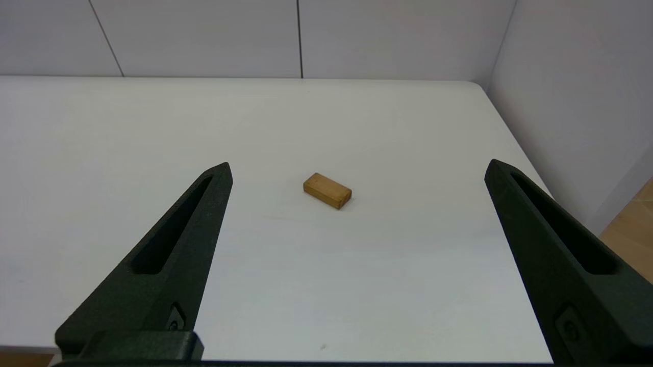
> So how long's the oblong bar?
about 6.0 centimetres
